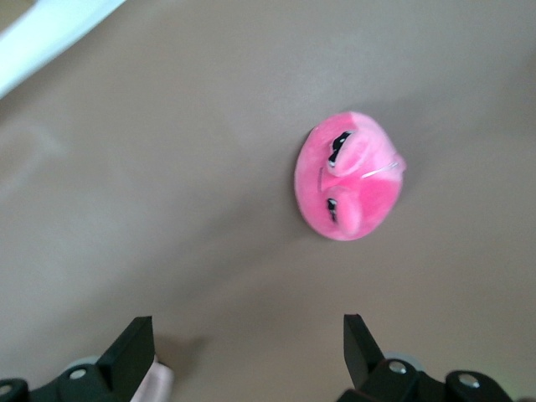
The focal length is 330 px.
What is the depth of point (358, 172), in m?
0.406
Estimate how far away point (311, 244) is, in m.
0.582
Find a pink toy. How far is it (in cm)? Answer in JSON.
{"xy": [350, 167], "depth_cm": 37.7}
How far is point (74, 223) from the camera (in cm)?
59.0
